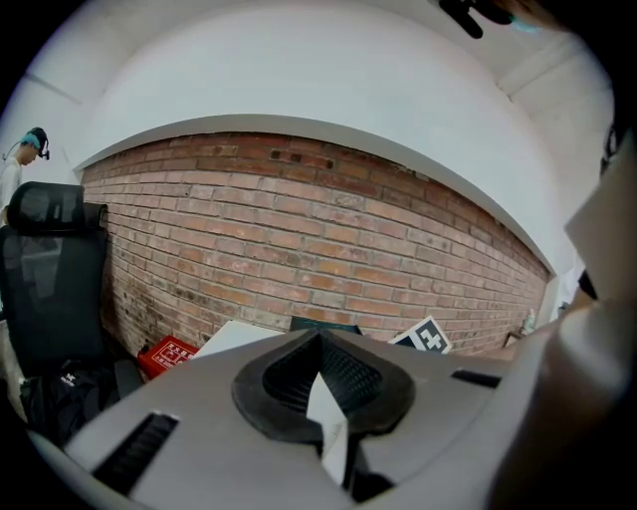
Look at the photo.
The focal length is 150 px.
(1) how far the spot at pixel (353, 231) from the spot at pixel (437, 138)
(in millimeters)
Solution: About 441 millimeters
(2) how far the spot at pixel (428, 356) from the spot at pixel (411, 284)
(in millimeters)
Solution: About 562 millimeters
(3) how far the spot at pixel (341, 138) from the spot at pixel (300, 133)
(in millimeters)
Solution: About 135 millimeters
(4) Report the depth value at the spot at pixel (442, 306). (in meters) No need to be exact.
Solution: About 0.54 meters
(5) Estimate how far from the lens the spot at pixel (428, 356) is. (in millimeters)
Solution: About 59 millimeters
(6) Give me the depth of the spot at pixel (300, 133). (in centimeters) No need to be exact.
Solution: About 41 centimeters
